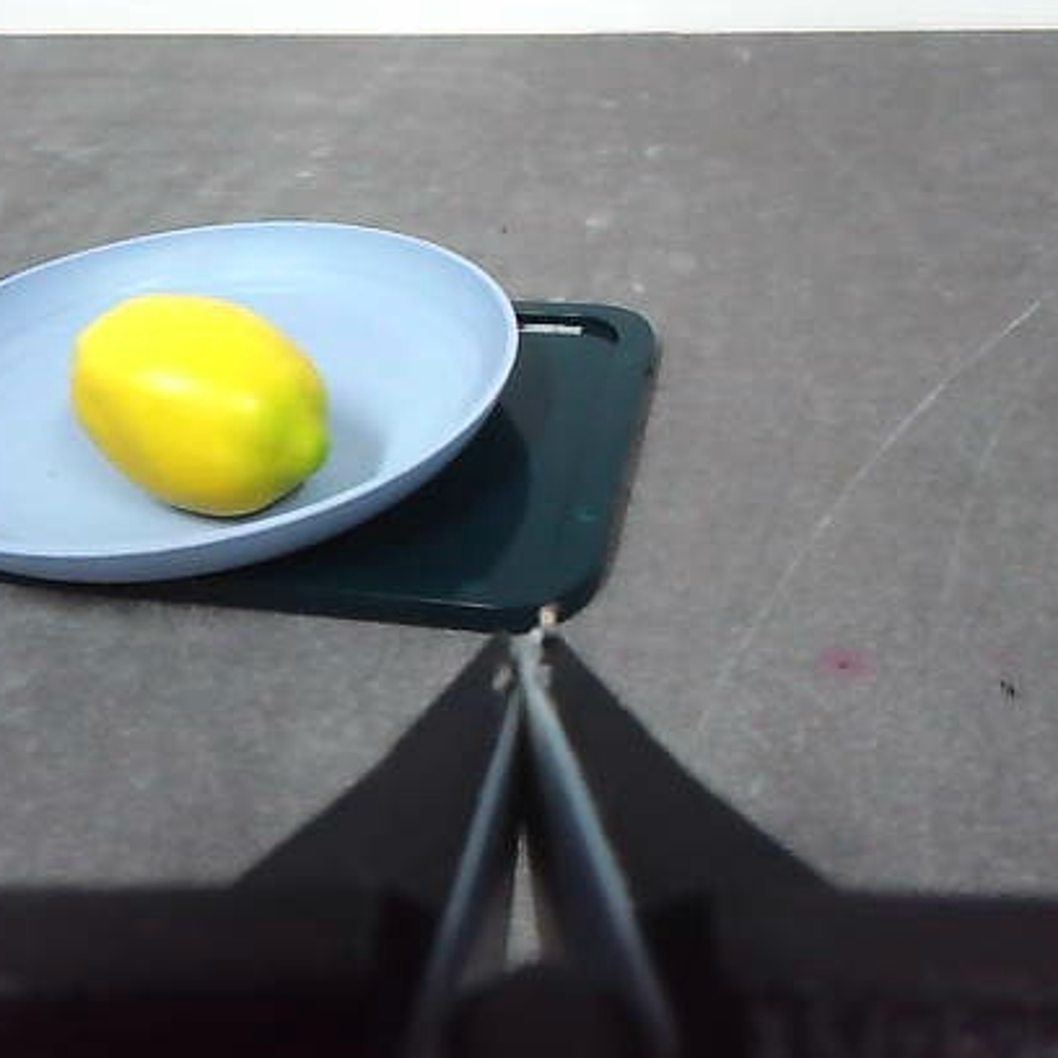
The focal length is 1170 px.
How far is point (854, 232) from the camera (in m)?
0.480
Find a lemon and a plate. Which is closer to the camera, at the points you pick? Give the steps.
Lemon: pixel (198, 403), depth ≈ 30.7 cm
Plate: pixel (413, 325), depth ≈ 40.2 cm
Comparison: 30.7 < 40.2
Closer to the camera: lemon
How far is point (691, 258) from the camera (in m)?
0.471
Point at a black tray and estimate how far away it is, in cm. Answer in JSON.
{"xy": [530, 493], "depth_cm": 34.0}
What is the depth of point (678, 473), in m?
0.353
